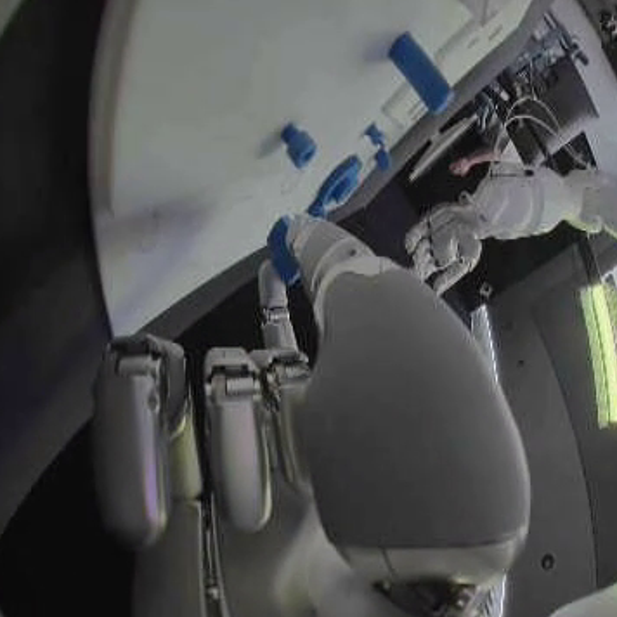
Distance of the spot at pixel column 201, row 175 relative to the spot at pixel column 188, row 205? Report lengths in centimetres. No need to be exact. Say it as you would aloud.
Two centimetres.
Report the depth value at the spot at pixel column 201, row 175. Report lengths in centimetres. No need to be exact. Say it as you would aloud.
Eight centimetres.
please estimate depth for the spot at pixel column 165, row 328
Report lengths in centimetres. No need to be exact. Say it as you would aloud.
Twenty centimetres.
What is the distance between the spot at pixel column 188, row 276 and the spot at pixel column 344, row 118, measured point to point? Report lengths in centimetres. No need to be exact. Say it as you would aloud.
Fourteen centimetres.
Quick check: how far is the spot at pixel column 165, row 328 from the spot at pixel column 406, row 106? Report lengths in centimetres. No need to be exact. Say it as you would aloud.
Twenty-nine centimetres.
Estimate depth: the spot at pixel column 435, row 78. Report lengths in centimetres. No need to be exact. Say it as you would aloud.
Eight centimetres.
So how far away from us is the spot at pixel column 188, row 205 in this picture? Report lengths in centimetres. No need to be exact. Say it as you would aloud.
Ten centimetres.
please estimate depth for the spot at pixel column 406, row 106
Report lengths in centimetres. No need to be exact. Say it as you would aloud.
Nineteen centimetres.
